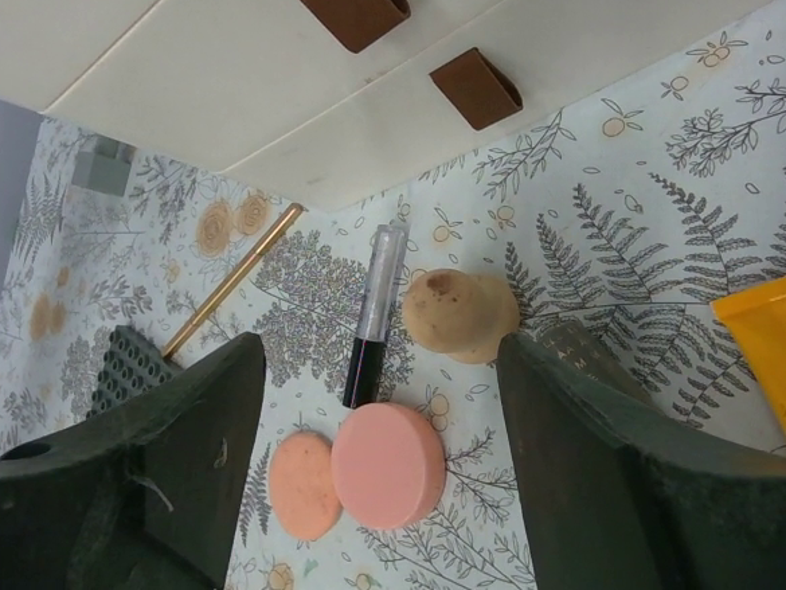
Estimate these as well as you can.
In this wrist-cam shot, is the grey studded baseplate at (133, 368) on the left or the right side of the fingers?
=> That's left.
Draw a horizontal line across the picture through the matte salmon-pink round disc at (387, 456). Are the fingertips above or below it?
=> The fingertips appear above the matte salmon-pink round disc at (387, 456) in the picture.
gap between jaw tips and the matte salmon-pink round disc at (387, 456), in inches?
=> 5 in away.
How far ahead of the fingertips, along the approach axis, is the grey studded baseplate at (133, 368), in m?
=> About 0.13 m along the axis.
